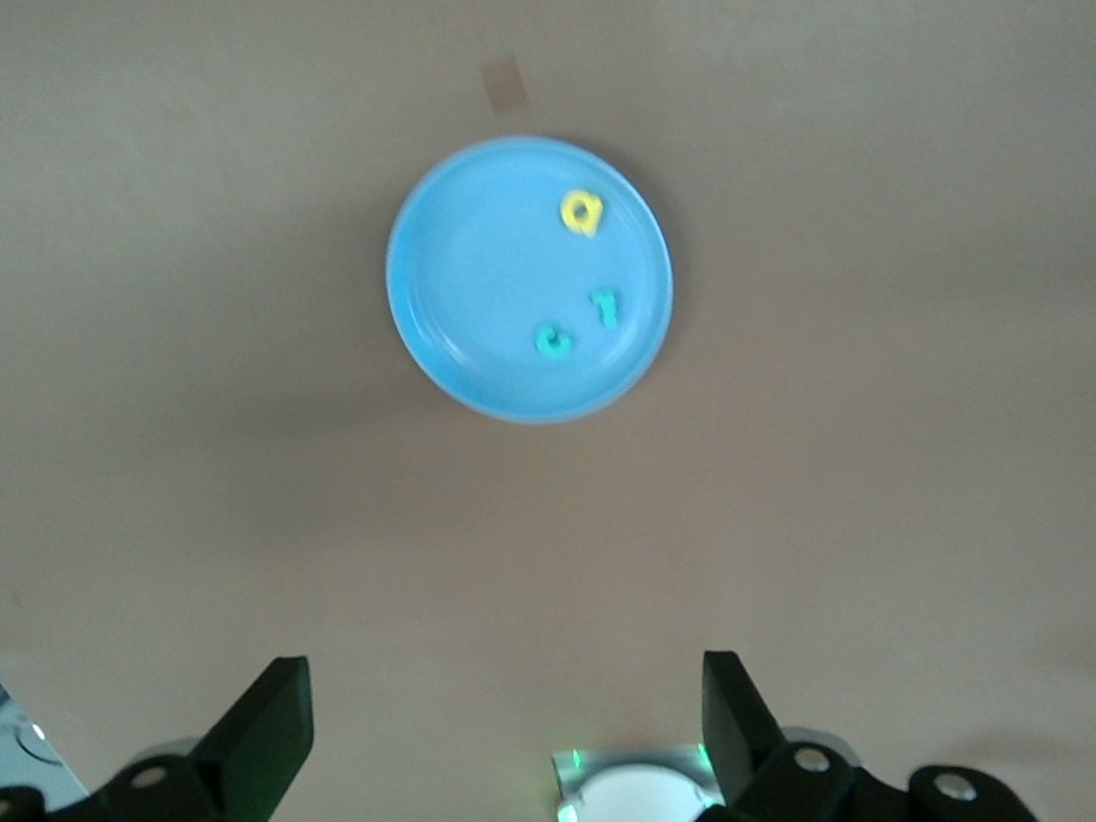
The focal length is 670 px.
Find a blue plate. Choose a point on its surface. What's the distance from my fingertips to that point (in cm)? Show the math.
Where the fingertips would meet: pixel (511, 669), depth: about 16.4 cm
Blue plate: pixel (531, 278), depth: about 47.5 cm
Forward = object depth - fingertip depth = 47.5 - 16.4 = 31.1 cm
Right of the fingertips: about -0.5 cm
Down from the fingertips: about -16.2 cm
Total distance = sqrt(forward^2 + right^2 + down^2) = sqrt(31.1^2 + (-0.5)^2 + (-16.2)^2) = 35.1 cm
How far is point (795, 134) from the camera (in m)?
0.425
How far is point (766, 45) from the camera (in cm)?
40.4
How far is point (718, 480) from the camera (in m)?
0.544
